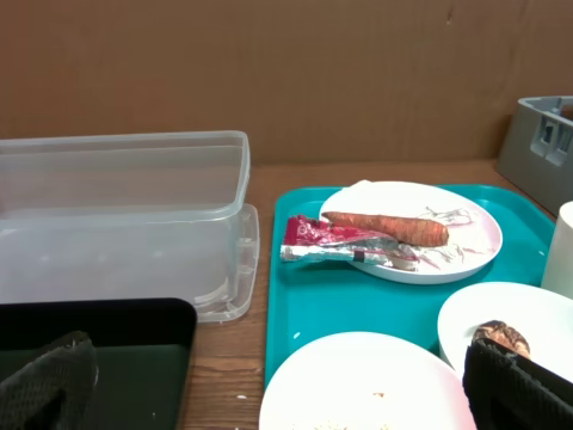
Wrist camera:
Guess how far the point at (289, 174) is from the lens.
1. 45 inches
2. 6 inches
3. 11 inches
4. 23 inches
4. 23 inches
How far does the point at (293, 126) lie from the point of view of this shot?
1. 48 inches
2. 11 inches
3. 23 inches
3. 23 inches
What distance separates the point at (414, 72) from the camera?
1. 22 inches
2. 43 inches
1. 22 inches
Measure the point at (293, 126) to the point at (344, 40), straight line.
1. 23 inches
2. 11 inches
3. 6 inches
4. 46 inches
3. 6 inches
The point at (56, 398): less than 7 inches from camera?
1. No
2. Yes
2. Yes
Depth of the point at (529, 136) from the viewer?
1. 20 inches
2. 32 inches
1. 20 inches
